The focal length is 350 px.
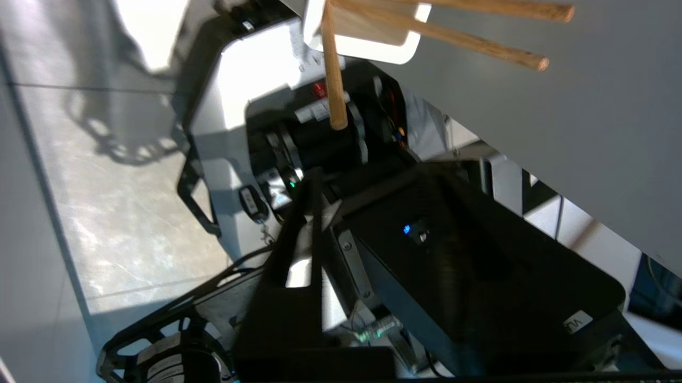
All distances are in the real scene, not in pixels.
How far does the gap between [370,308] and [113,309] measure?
0.859 meters

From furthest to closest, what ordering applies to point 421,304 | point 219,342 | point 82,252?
point 82,252, point 219,342, point 421,304

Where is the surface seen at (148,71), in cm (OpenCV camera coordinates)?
(-37.2, -24.8, 67.1)

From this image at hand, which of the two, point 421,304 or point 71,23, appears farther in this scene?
point 71,23

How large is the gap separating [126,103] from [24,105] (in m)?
0.160

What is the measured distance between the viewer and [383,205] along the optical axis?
0.432 metres

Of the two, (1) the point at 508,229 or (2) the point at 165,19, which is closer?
(1) the point at 508,229

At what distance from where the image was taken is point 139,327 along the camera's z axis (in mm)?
391

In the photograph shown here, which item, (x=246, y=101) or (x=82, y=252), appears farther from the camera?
(x=82, y=252)

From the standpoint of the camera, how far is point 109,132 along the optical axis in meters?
0.708

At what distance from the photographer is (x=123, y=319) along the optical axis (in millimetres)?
1020

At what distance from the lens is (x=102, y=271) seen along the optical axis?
894 millimetres

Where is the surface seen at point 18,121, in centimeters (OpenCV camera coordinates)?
(-58.7, -14.1, 62.8)

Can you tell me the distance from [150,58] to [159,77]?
37 mm

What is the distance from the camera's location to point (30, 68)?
0.602m

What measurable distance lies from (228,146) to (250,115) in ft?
0.210

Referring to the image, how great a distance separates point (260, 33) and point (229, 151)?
0.193 meters

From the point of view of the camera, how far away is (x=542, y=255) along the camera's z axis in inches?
11.99

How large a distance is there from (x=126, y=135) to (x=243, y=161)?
0.316 metres

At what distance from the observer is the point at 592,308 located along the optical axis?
25.6 centimetres

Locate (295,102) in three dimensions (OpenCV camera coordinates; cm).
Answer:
(-7.3, -15.9, 57.5)

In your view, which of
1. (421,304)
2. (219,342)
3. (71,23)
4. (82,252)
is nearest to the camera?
(421,304)

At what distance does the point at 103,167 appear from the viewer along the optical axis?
0.744 meters
